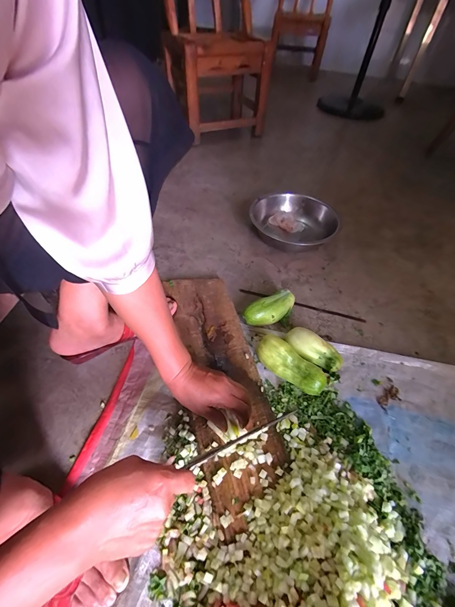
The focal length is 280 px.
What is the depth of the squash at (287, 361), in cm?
53.1
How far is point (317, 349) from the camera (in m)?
0.534
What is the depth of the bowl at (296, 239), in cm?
81.9
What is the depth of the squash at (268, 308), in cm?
61.5
